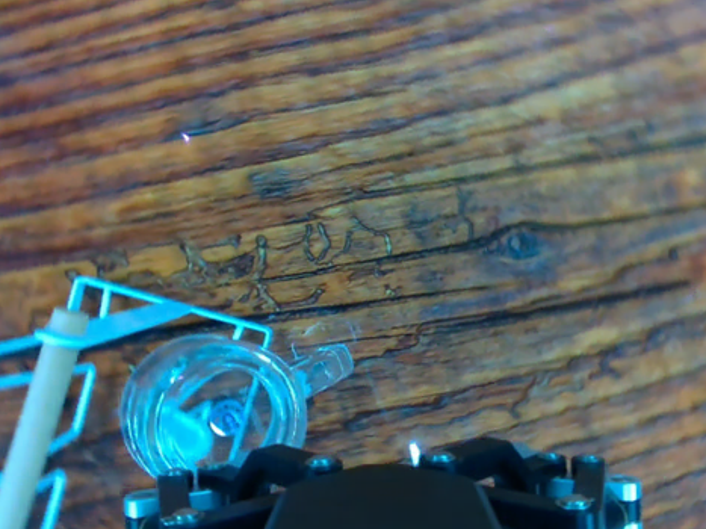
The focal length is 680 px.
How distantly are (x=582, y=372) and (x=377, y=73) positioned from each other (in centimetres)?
24.8

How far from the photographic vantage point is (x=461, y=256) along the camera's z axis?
0.464 meters

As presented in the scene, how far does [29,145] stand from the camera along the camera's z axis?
47.3 cm

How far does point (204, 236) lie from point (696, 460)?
370mm

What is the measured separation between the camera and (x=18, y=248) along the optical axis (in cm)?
47.4

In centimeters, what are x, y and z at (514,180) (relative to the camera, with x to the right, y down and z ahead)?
(11.0, -5.7, 46.2)

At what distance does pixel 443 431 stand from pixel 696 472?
0.177 meters

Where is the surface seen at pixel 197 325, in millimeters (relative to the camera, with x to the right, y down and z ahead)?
(-106, 42, 469)

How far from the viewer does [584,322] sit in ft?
1.514

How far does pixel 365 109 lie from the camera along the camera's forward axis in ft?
1.526

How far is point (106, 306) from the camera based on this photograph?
468 millimetres

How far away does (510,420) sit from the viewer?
0.464 metres

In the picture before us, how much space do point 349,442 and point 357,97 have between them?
0.235 metres

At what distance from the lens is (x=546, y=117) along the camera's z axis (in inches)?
18.14

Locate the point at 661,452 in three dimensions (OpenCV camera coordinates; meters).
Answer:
(0.212, 0.130, 0.461)

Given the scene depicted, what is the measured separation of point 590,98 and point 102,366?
378 mm

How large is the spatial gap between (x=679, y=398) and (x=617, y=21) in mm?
260

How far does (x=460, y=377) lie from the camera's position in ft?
1.525
